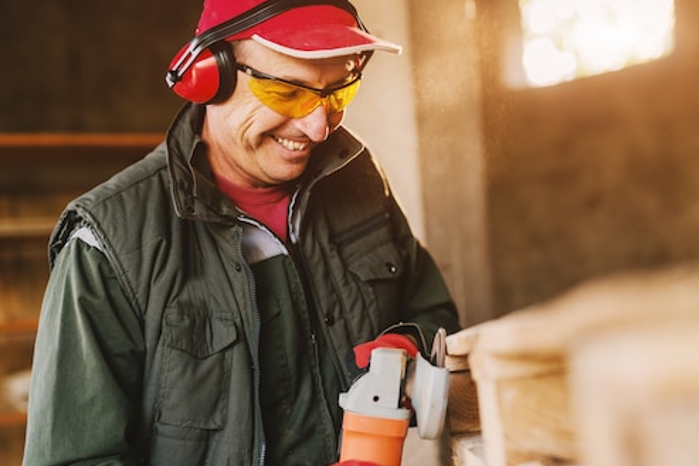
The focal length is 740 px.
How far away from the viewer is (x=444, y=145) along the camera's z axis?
2.98 m

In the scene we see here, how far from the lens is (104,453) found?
4.60ft

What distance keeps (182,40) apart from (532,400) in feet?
19.0

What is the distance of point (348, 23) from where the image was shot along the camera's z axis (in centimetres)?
166

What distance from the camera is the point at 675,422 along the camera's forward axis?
45 cm

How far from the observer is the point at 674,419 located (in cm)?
45

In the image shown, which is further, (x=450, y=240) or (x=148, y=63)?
(x=148, y=63)

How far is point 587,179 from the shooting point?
7076mm

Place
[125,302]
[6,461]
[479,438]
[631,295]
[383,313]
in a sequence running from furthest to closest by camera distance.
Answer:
[6,461], [383,313], [125,302], [479,438], [631,295]

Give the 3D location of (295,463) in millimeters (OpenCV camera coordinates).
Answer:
(-122, 522, 1693)

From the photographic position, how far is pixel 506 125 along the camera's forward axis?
6.44 m

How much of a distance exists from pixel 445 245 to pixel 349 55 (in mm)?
1451

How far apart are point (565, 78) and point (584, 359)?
702 centimetres

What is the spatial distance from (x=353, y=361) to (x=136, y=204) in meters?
0.57

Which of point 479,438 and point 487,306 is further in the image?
point 487,306

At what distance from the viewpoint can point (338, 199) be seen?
194 centimetres

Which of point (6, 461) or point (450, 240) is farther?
point (6, 461)

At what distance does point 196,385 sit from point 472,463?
68 cm

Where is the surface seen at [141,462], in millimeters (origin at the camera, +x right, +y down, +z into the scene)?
(-429, 473, 1540)

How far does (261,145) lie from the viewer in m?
1.70

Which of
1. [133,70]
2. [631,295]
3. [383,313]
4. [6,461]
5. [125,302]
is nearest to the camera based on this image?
[631,295]

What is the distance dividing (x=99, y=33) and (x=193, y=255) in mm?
4825

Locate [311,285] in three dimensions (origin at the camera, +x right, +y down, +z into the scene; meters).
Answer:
(-0.09, 0.13, 1.78)
